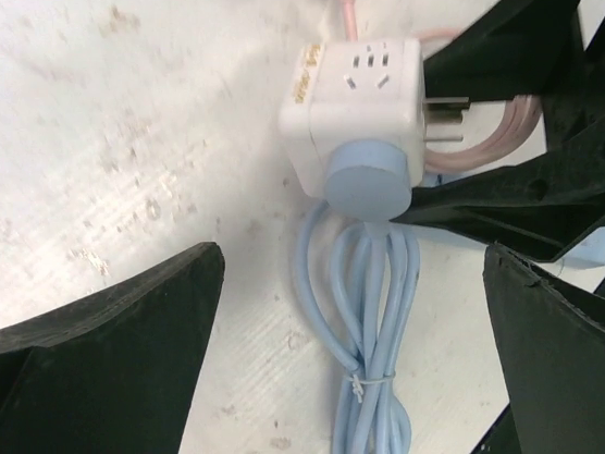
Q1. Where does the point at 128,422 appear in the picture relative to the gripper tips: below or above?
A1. below

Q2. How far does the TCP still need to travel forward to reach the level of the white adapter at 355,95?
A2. roughly 71 millimetres

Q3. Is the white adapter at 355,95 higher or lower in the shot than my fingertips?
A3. higher

